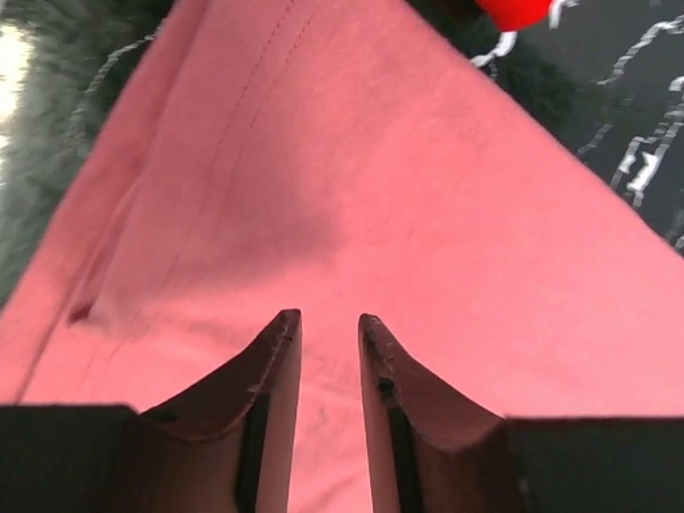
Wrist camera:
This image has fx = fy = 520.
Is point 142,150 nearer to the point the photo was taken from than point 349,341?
Yes
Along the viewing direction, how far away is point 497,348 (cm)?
About 22.1 centimetres
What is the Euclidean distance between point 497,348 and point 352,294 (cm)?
About 7.7 centimetres
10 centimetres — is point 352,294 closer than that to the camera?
No
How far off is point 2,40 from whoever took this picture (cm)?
About 11.8 centimetres
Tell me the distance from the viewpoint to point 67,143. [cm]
About 13.2 centimetres
